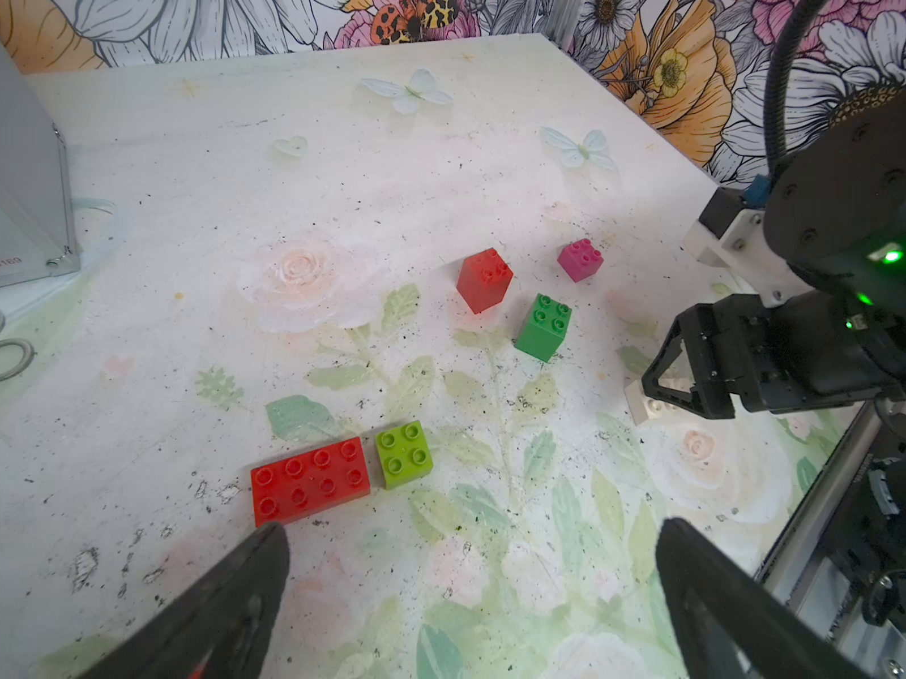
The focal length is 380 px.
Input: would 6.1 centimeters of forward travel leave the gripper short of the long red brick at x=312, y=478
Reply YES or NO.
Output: YES
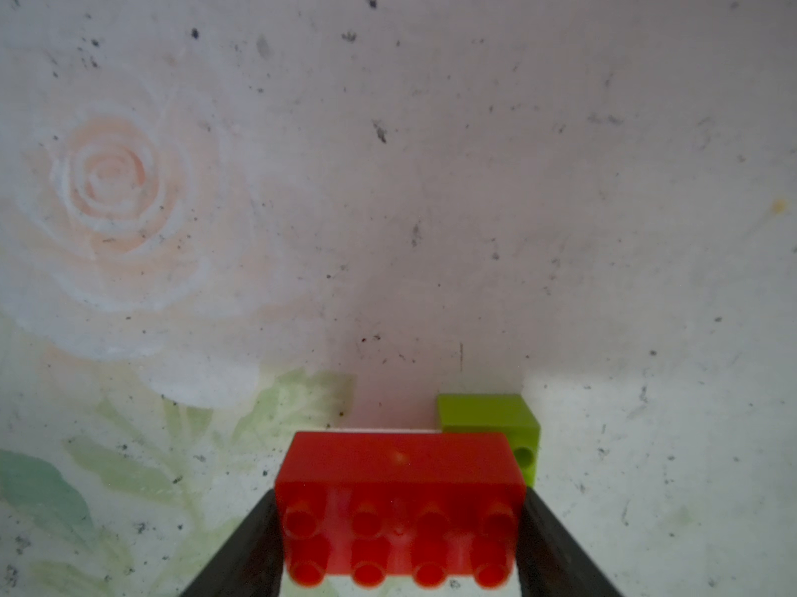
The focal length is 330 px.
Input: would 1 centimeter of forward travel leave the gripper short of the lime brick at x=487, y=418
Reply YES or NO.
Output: YES
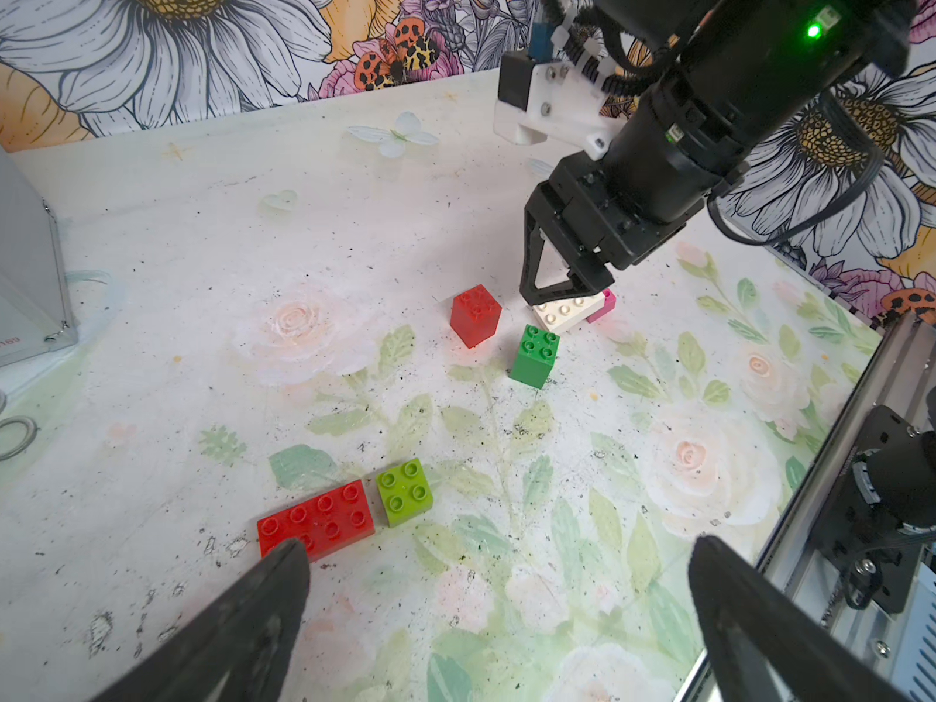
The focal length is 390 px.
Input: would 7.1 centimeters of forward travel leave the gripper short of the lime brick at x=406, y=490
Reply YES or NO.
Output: YES
